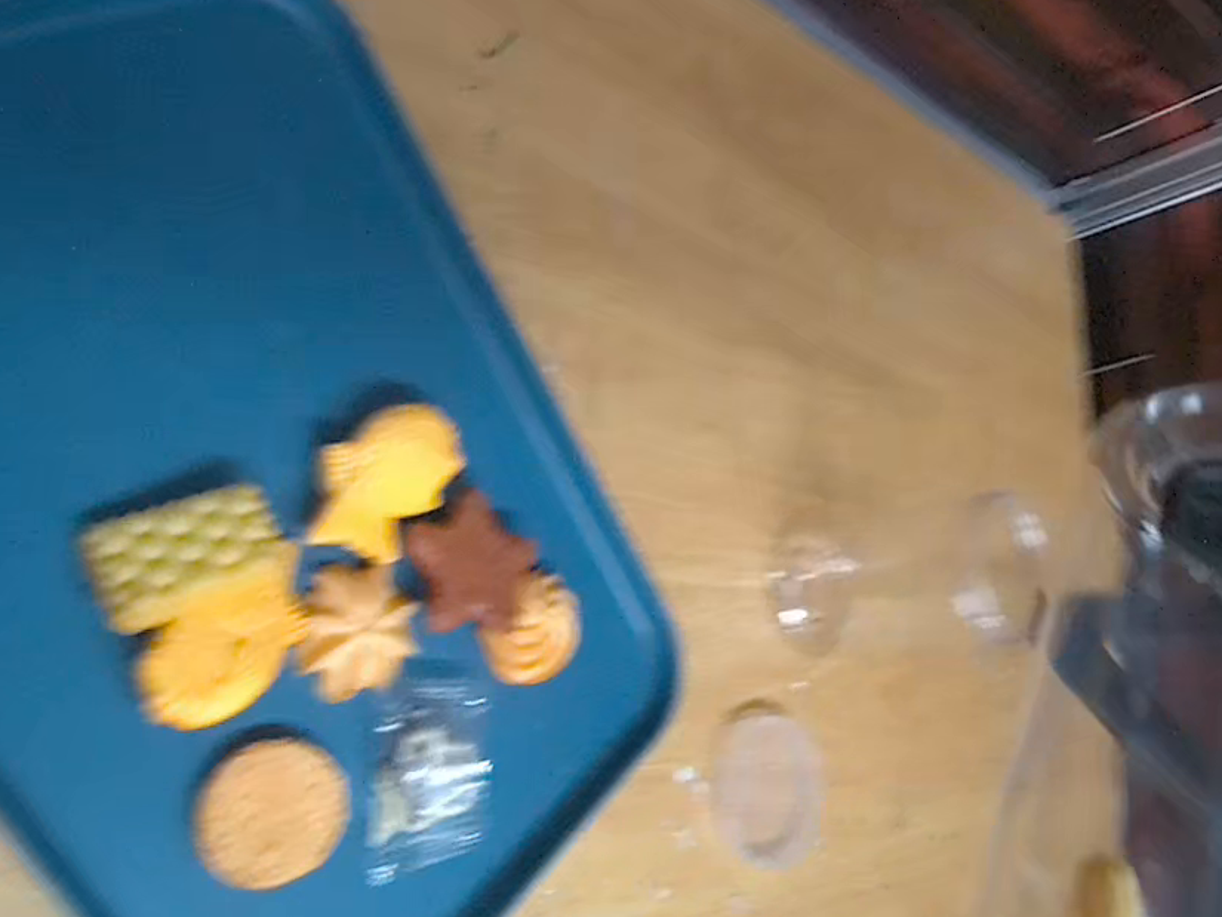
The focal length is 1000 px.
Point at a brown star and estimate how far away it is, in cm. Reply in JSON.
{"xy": [471, 557], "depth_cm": 36.0}
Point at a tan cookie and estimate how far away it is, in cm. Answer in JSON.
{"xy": [264, 828], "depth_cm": 30.5}
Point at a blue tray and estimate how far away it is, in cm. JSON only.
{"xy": [18, 255], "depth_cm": 28.6}
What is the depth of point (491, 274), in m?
0.408
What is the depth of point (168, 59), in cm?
32.4
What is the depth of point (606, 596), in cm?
42.5
